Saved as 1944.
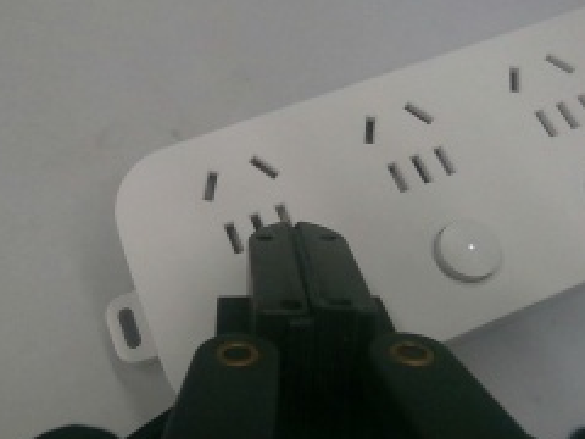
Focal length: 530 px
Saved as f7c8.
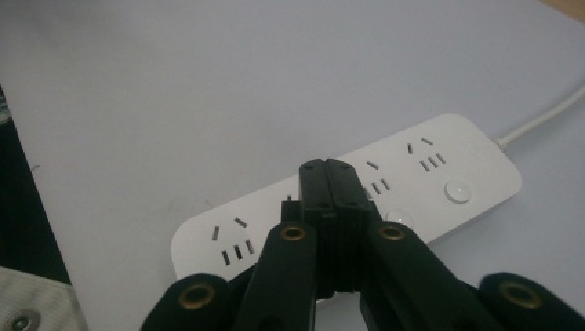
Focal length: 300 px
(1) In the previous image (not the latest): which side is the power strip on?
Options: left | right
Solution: right
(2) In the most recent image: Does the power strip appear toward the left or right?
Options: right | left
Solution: right
